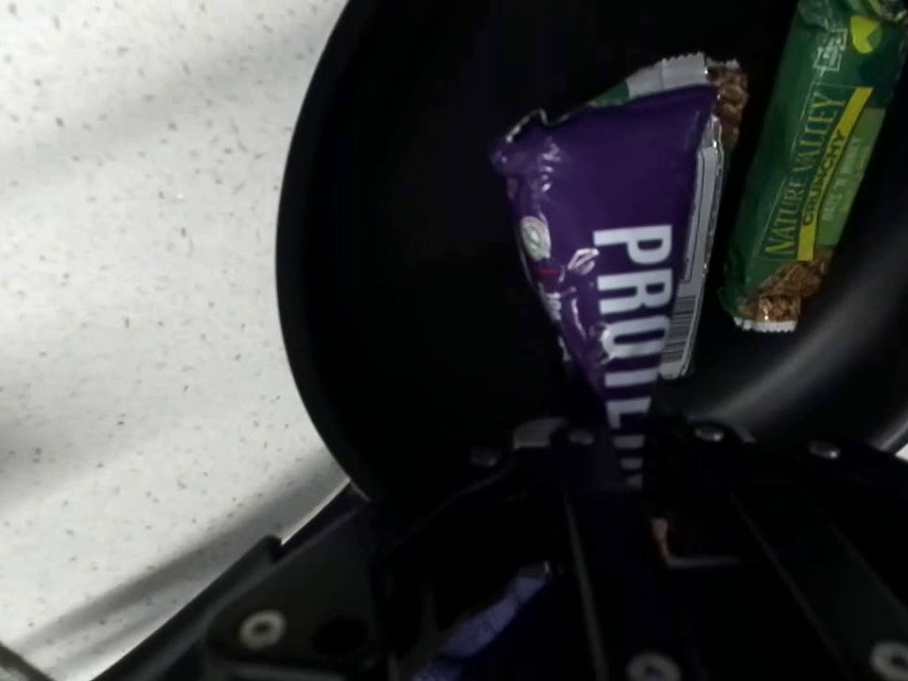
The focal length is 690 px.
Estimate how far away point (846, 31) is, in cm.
23.2
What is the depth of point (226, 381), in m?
0.27
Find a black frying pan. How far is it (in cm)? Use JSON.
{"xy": [413, 323], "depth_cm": 26.1}
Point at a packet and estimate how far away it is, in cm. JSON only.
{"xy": [850, 34], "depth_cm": 23.3}
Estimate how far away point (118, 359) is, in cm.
25.0
